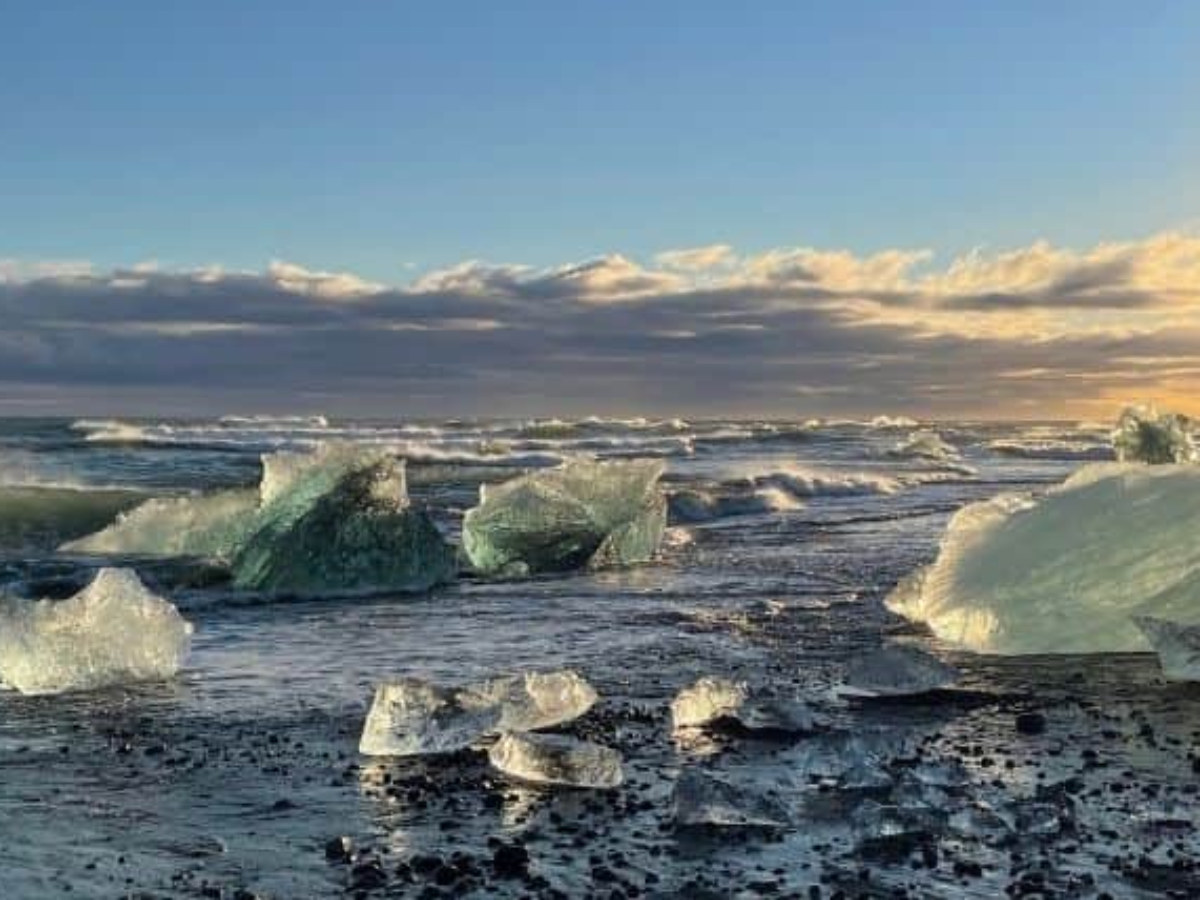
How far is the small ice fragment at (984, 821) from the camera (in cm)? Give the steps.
Opposite edges: (946, 818), (1015, 829)
Physical span ≈ 25.1 cm
Span in the image = √((1015 − 946)² + (829 − 818)²) = 70 px
Focal length ≈ 1310 px
Distance from the camera = focal length × physical span / span in the image = 1310 × 25.1 / 70 = 469.7 cm
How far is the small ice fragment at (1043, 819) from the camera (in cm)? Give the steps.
Opposite edges: (1012, 824), (1075, 818)
Physical span ≈ 23.1 cm
Span in the image = √((1075 − 1012)² + (824 − 818)²) = 63 px
Distance from the camera = focal length × physical span / span in the image = 1310 × 23.1 / 63 = 480.3 cm
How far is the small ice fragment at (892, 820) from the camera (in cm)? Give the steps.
Opposite edges: (854, 825), (939, 816)
Physical span ≈ 30.7 cm
Span in the image = √((939 − 854)² + (825 − 816)²) = 85 px
Distance from the camera = focal length × physical span / span in the image = 1310 × 30.7 / 85 = 473.1 cm
